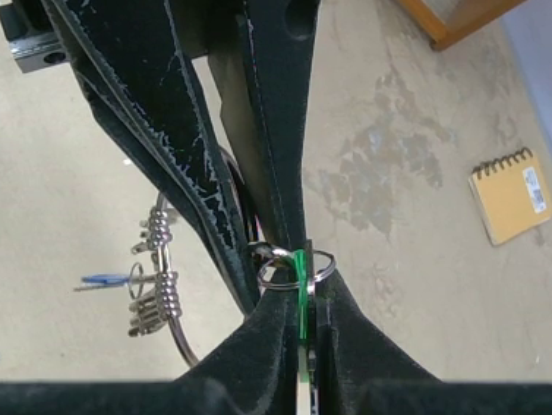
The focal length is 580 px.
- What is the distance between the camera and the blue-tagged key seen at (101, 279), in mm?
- Approximately 422 millimetres.
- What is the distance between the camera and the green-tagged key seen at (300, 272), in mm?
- Approximately 135 millimetres.
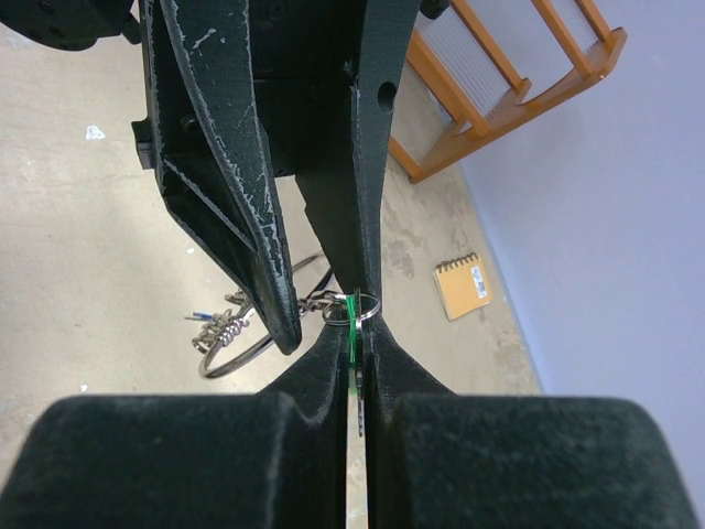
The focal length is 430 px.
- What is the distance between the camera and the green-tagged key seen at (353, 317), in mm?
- Approximately 128 millimetres.
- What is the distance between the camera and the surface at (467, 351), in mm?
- Approximately 667 millimetres.
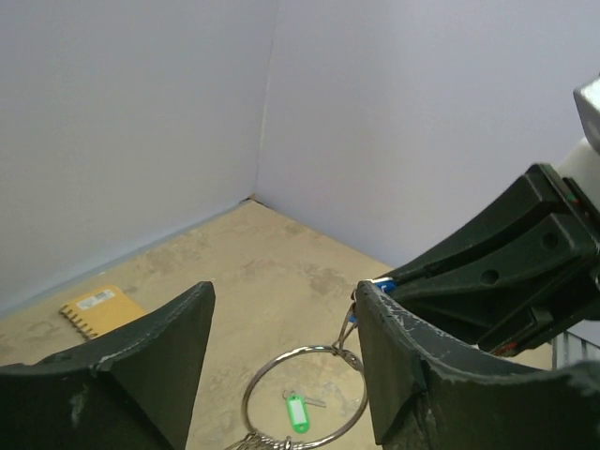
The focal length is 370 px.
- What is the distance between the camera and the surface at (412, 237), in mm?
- Approximately 775 millimetres.
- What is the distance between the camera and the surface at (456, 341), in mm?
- Approximately 88 millimetres.
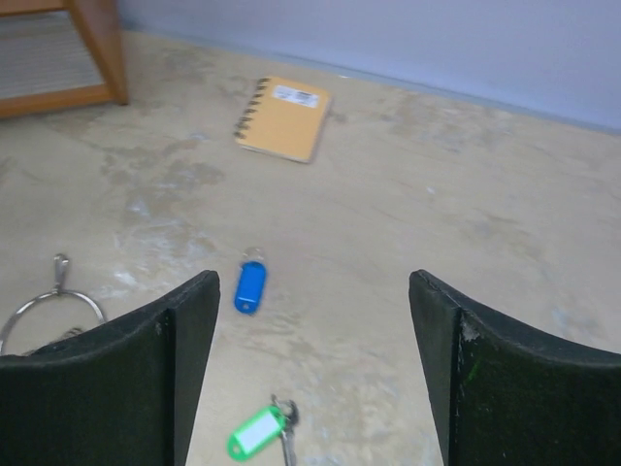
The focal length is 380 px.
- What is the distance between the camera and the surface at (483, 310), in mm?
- Approximately 101 millimetres.
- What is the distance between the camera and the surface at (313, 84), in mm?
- Approximately 463 millimetres.
